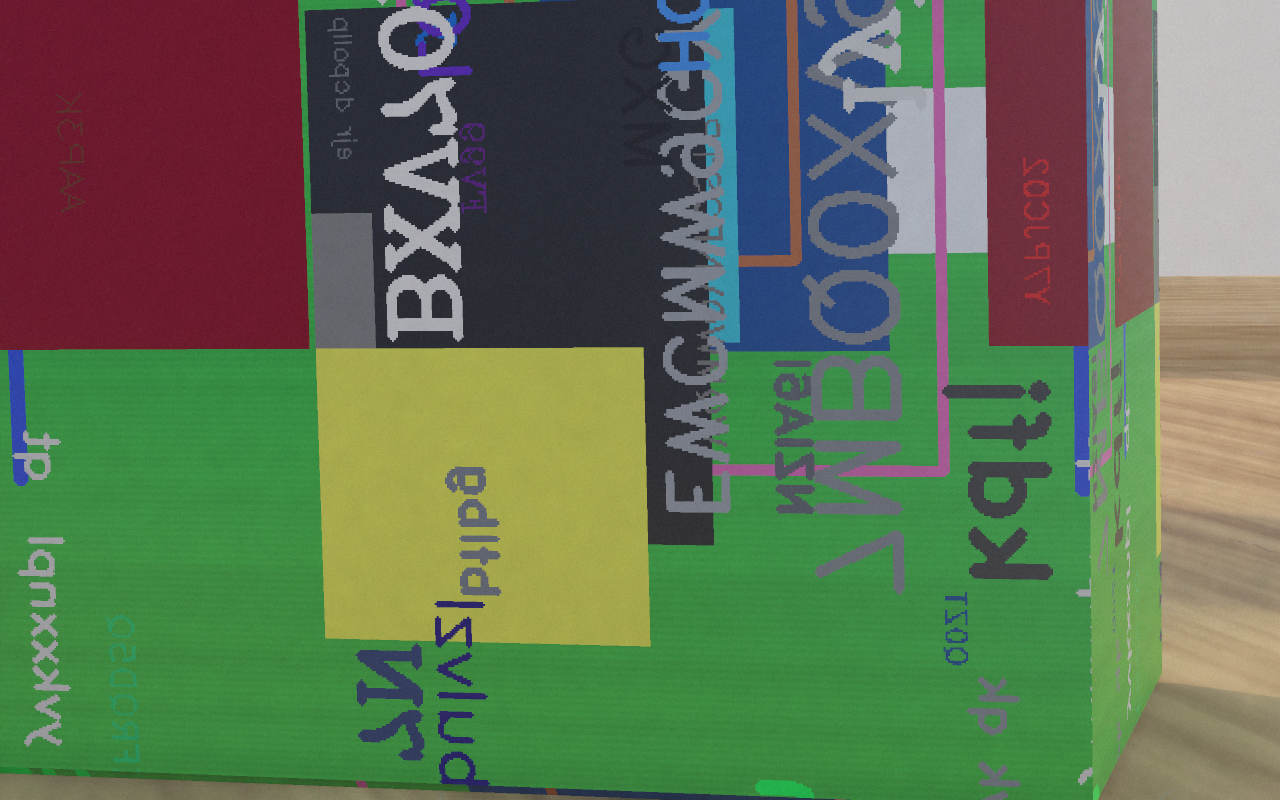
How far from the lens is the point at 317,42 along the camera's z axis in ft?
0.814

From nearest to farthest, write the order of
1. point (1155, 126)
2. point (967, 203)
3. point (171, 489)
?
point (967, 203)
point (171, 489)
point (1155, 126)

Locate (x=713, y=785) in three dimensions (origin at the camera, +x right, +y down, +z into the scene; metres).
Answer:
(0.006, 0.033, 0.245)

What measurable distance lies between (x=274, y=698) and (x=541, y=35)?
63 millimetres

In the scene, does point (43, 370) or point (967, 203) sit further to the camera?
point (43, 370)

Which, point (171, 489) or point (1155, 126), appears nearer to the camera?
point (171, 489)

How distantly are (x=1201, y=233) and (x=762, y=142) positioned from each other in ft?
9.852

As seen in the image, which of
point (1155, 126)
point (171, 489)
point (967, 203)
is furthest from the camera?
point (1155, 126)

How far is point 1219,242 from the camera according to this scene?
3180 millimetres

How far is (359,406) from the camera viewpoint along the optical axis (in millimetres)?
250

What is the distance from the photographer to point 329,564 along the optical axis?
252mm

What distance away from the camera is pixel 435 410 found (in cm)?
24.8

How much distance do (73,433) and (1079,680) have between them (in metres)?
0.092

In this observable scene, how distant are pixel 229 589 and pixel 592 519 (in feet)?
0.113

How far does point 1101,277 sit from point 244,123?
7.5 cm

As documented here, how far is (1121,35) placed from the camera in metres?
0.257

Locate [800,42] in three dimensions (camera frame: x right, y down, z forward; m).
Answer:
(0.013, -0.029, 0.237)

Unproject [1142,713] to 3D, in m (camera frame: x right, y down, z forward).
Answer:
(0.049, 0.030, 0.279)

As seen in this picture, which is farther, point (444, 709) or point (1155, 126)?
point (1155, 126)

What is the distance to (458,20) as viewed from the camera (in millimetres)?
245

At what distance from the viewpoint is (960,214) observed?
235mm

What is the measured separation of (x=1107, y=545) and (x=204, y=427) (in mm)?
80

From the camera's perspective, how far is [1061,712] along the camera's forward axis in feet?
0.775
